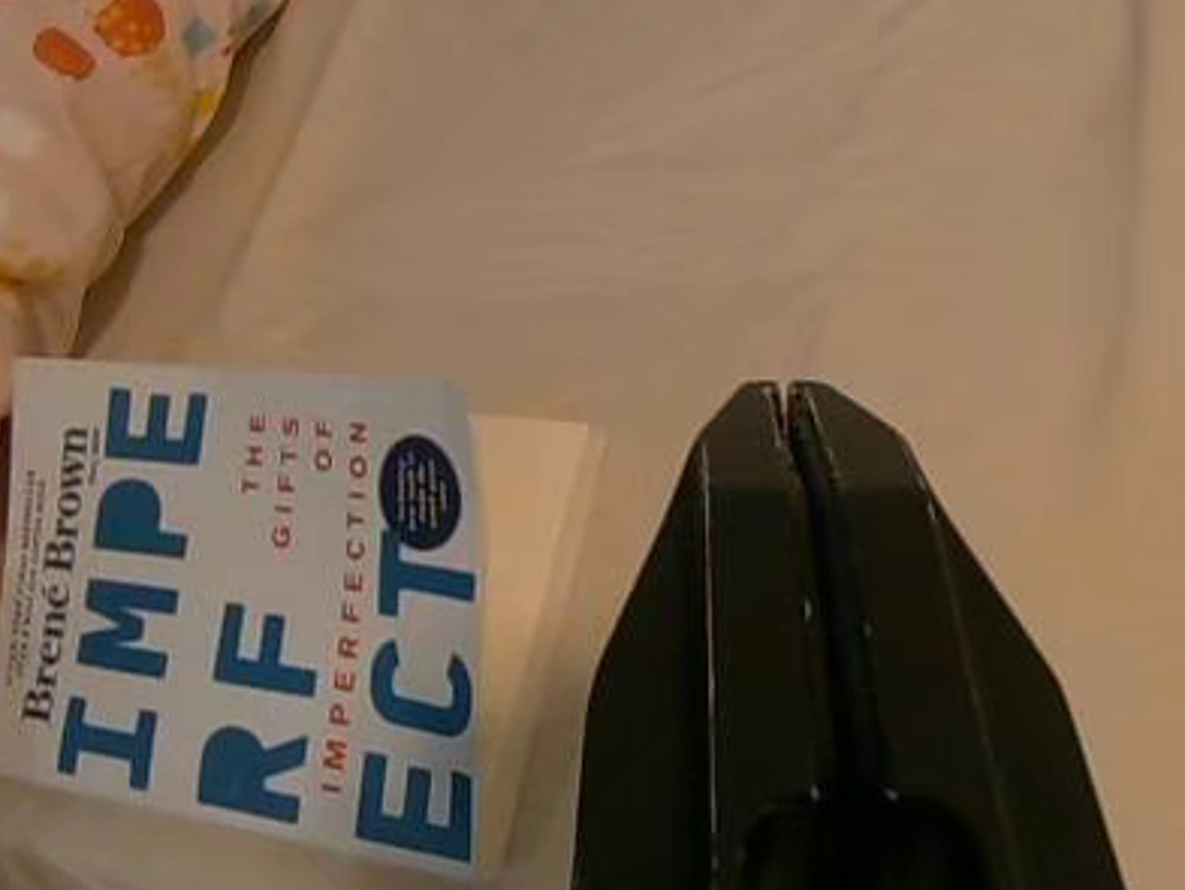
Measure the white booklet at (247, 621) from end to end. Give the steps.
Physical size ≈ 14.1 cm
Edges: (234, 825), (265, 374)
Size in pixels = √((265 - 234)² + (825 - 374)²) = 452 px
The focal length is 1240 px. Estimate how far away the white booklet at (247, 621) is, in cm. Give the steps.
Depth = focal length · physical size / size in pixels = 1240 · 14.1 / 452 = 38.7 cm
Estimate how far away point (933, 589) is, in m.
0.08
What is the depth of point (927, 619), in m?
0.07
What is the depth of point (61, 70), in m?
0.51
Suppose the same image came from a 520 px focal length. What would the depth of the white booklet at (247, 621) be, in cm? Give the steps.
Depth = focal length · physical size / size in pixels = 520 · 14.1 / 452 = 16.2 cm
